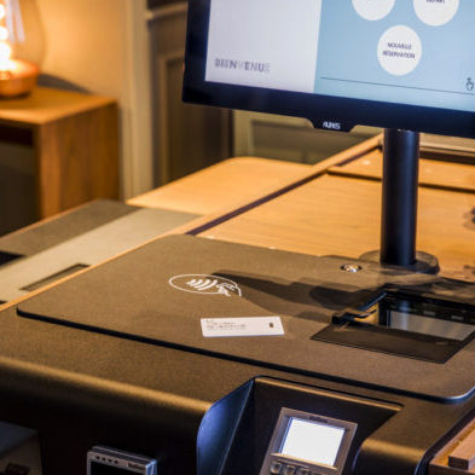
Say the depth of the contactless logo on kiosk @ x=206, y=284. (Unit: metres) Reply in plain English.
Answer: Its depth is about 2.11 m.
How far from the camera would you say the white label sticker is? (Unit: metres) Reply in plain English.
Answer: Approximately 1.97 m.
Give me the depth of the payment terminal screen @ x=312, y=441. (Unit: metres) Reply in plain English.
Answer: Maybe 1.82 m.
Does point x=225, y=64 appear deeper in the image than point x=169, y=465? (Y/N)
Answer: Y
I'd like the distance from the camera to the monitor stand. (Unit: metres) Reply in plain English.
Answer: The depth is 2.18 m.
distance from camera to point x=323, y=245? (Unit: metres) Reply in plain English.
Answer: 2.34 m or so.
Point x=233, y=91 is how far from the camera? (Unit: metres) Reply in plain English.
Answer: 2.13 m or so.
